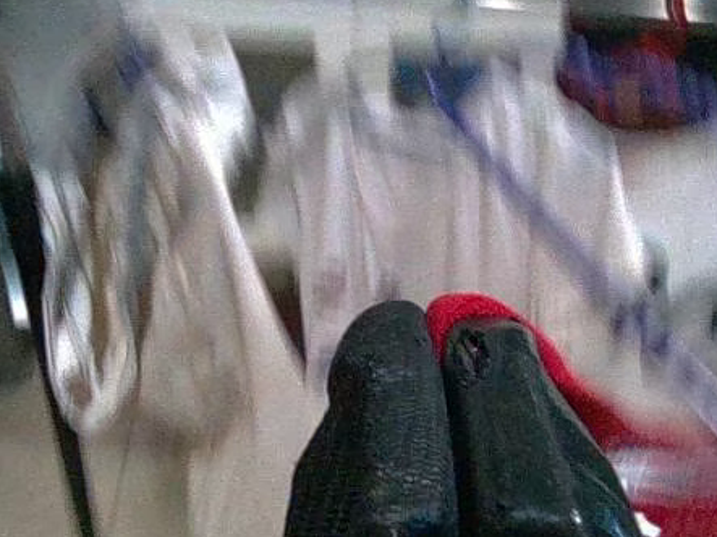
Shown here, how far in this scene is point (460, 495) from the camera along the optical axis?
0.063 m

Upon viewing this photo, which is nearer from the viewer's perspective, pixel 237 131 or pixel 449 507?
pixel 449 507

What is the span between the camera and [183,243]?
0.500 m

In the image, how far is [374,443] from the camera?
0.063 m

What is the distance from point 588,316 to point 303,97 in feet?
1.171

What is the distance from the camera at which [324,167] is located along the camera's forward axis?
27.28 inches

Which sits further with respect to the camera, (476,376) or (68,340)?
(68,340)

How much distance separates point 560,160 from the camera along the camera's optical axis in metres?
0.567

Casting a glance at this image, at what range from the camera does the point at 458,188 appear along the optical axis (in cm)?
62.7

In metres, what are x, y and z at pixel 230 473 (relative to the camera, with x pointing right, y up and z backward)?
(-0.106, -0.170, -0.546)

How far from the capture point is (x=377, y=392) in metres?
0.068

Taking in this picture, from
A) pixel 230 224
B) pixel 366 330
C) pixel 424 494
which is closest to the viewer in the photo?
pixel 424 494

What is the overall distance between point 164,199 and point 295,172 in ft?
0.764

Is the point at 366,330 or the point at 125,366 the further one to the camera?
the point at 125,366

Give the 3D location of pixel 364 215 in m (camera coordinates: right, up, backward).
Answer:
(0.007, 0.054, -0.692)

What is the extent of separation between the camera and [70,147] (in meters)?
0.586

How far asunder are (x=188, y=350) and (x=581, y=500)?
0.503 metres

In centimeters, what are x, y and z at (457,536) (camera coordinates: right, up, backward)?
(0.9, -2.5, -6.1)

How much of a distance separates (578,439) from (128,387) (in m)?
0.591

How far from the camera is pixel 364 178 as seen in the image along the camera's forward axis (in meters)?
0.681

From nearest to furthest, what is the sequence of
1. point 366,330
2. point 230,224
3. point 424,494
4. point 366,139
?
point 424,494 < point 366,330 < point 230,224 < point 366,139
